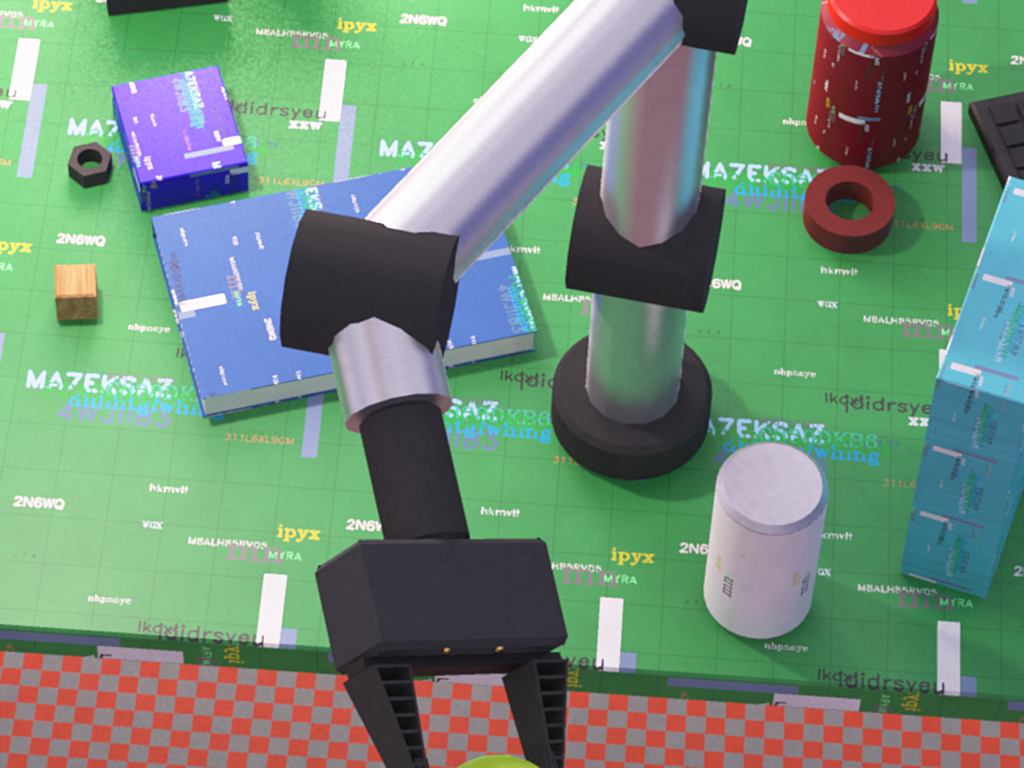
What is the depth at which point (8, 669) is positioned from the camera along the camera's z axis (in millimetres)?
3365

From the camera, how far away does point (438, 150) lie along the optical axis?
2233mm

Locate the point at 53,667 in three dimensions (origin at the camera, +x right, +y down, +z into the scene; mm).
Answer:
(-370, 229, 3367)

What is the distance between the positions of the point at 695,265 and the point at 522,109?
0.234m

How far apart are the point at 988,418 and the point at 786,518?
0.431 ft

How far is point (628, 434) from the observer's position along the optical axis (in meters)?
2.571

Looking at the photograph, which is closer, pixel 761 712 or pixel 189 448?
pixel 189 448

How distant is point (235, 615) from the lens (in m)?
2.528

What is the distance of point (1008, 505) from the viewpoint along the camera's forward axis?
2.490m

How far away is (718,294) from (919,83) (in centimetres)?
18.8

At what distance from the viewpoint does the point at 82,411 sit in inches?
102.86

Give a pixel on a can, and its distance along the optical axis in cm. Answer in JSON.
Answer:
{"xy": [765, 539], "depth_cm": 243.6}

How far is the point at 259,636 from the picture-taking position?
8.266ft

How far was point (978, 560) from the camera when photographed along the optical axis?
8.269 ft

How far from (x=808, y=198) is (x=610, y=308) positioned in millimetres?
262

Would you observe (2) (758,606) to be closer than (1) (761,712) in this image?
Yes

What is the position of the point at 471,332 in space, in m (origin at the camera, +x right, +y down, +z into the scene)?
(-0.026, -0.032, 2.631)

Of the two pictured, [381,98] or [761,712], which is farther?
[761,712]
